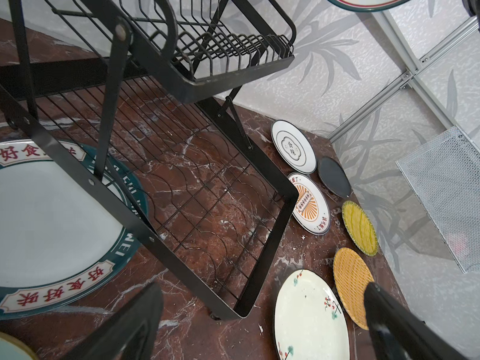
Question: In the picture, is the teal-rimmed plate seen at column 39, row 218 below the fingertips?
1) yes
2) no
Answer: 2) no

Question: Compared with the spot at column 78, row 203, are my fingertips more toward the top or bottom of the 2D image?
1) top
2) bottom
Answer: 2) bottom

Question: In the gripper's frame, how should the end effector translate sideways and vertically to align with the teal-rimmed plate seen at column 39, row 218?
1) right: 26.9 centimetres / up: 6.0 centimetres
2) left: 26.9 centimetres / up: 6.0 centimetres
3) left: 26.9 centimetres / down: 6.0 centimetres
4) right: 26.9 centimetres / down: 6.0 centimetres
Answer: 3) left: 26.9 centimetres / down: 6.0 centimetres

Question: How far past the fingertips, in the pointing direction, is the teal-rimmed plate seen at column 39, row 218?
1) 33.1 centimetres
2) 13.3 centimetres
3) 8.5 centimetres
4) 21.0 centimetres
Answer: 2) 13.3 centimetres

